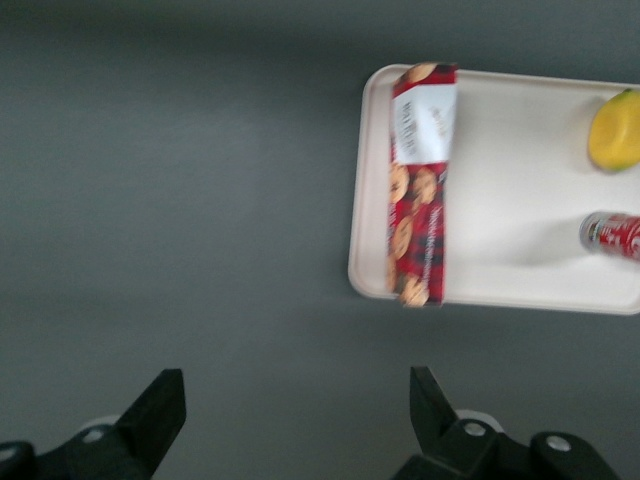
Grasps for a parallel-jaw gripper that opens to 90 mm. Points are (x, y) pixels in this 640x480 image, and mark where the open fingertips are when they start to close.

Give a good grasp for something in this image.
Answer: [[386, 187], [447, 187]]

